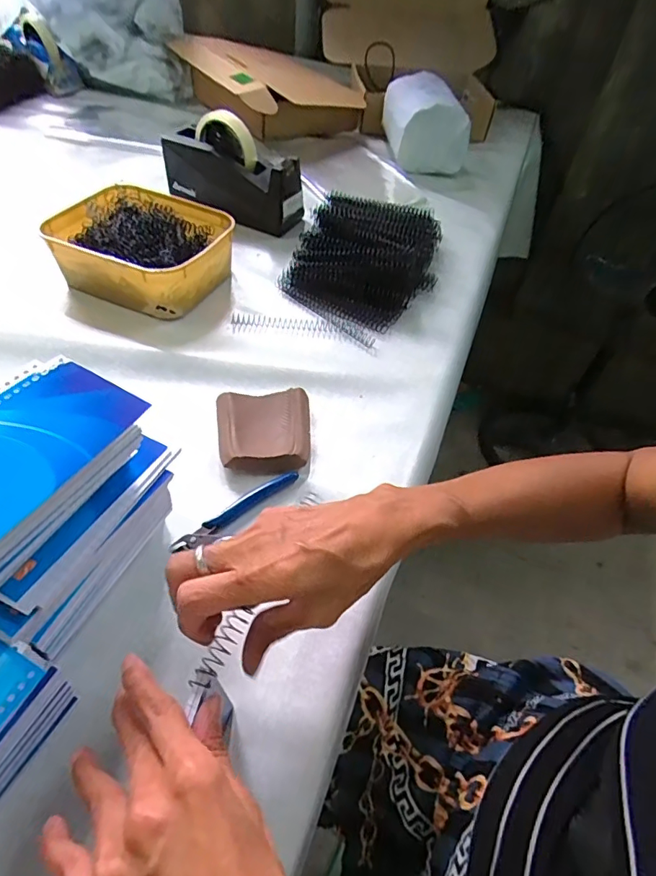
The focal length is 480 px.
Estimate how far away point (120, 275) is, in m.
0.570
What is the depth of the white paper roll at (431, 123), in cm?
90.0
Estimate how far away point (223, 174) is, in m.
0.672
